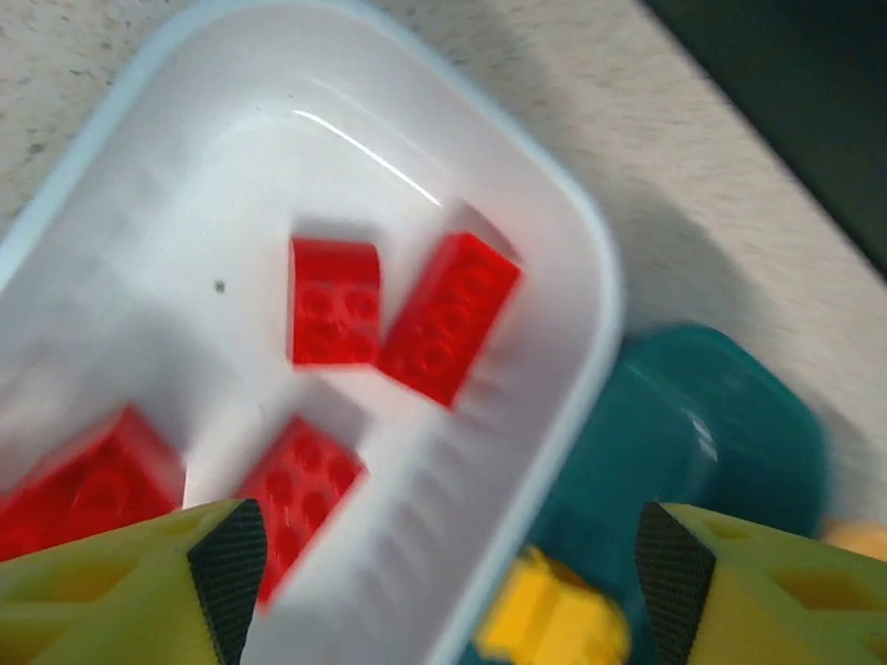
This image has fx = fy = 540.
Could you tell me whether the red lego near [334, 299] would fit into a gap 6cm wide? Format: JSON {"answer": true}
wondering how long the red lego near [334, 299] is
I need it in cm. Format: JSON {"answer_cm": 4.6}
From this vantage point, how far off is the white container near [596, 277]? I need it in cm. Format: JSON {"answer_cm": 19.1}
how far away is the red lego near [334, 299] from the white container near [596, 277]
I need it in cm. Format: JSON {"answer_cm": 9.4}
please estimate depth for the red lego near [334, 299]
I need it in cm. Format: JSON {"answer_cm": 19.4}
